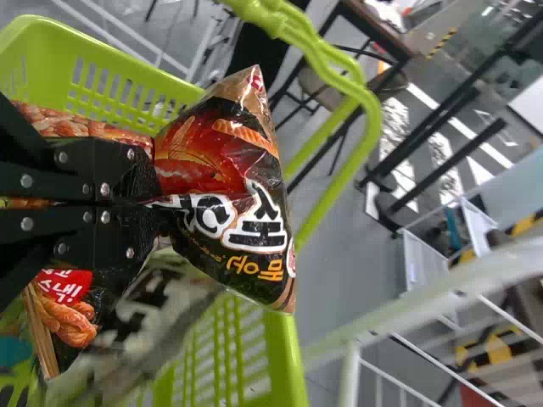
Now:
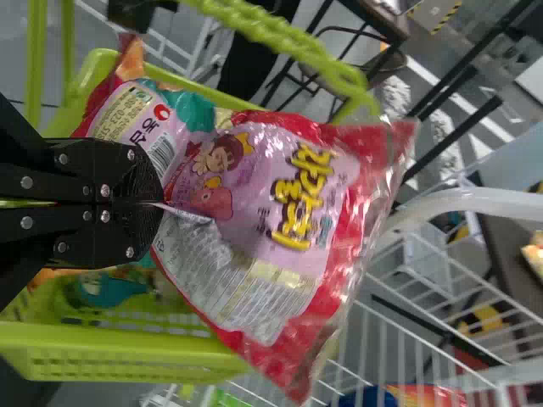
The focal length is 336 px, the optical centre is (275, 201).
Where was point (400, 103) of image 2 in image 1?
[398, 124]
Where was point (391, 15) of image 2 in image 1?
[396, 33]
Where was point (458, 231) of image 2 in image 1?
[461, 256]
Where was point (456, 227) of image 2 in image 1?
[459, 252]
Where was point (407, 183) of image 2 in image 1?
[408, 205]
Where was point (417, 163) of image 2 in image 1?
[417, 186]
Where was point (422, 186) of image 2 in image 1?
[423, 209]
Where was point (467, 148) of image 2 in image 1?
[466, 173]
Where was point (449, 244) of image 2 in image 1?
[451, 269]
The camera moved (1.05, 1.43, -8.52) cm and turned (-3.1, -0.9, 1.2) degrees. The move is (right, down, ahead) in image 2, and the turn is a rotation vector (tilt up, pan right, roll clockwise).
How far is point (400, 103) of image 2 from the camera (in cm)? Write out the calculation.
Same point in image 1: (398, 124)
Lens distortion: small
Without the rotation = (398, 124) rotated by (3.1, 0.9, -1.2) degrees = (404, 101)
Parallax in x = 404 − 400 = 4 px, too small to triangulate
Depth ≈ 350.4 cm
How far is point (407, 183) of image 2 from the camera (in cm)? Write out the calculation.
Same point in image 1: (408, 205)
Lens distortion: small
Without the rotation = (408, 205) rotated by (3.1, 0.9, -1.2) degrees = (414, 184)
Parallax in x = 414 − 407 = 7 px, too small to triangulate
Depth ≈ 264.9 cm
